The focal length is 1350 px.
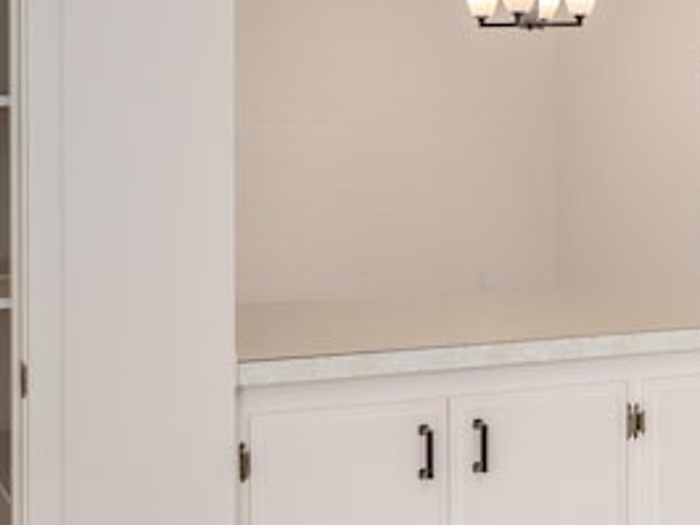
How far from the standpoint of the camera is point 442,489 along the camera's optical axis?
256 centimetres

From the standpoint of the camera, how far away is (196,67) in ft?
7.40

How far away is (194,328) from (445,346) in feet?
1.64

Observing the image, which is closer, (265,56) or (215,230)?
(215,230)

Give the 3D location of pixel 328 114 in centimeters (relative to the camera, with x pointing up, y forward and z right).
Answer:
(82, 745, -12)

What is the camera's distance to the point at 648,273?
278 inches

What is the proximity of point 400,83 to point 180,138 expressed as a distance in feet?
17.8

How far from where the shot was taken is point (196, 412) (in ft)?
7.57

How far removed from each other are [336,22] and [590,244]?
1.89m

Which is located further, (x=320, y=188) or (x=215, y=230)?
(x=320, y=188)

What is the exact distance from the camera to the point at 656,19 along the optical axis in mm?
6869

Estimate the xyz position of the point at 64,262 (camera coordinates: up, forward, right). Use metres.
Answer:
(0.00, 2.20, -0.46)

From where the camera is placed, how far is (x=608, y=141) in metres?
7.38

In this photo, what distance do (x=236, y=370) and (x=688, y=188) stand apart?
15.5ft

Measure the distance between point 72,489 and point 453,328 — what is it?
2.84 feet

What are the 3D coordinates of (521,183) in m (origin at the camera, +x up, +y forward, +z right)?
(0.47, 7.92, 1.01)

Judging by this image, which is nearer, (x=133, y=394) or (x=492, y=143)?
(x=133, y=394)

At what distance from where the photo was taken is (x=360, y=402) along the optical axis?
2482 mm

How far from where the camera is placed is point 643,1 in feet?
22.8

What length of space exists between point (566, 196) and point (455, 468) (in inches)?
215

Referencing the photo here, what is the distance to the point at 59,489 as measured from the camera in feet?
7.33
